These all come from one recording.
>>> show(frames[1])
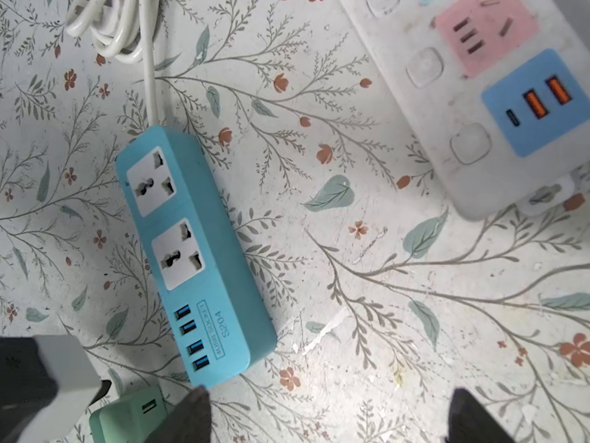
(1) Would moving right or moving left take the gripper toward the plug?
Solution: Right.
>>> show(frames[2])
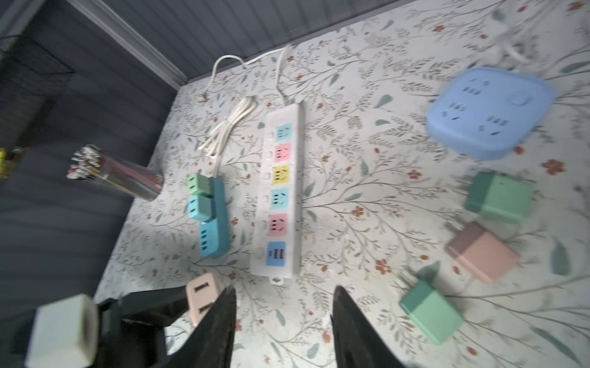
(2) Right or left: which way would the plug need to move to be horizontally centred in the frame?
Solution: Left.
